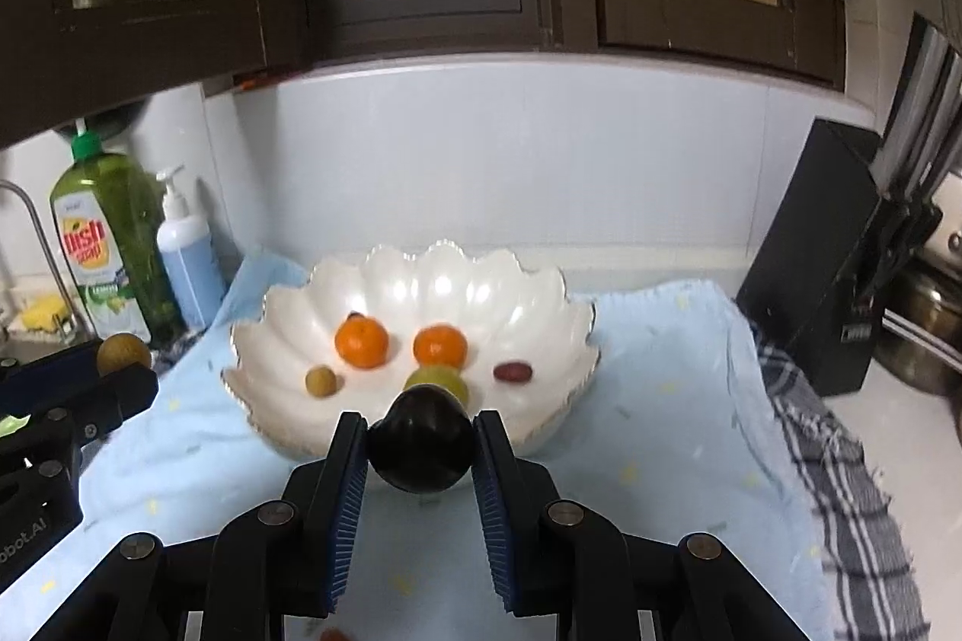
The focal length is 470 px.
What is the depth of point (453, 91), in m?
0.408
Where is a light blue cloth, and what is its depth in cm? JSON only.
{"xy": [672, 445], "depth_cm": 30.1}
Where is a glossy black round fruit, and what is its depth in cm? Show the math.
Position in the image: (422, 445)
Endpoints: (390, 409), (459, 479)
Size in the image = sqrt((459 - 390)^2 + (479 - 409)^2) = 98 px
Real size ≈ 2.5 cm
Depth = focal length * real size / size in the image = 470 * 2.5 / 98 = 12.0 cm
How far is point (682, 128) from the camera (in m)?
0.393
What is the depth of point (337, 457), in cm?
10.0
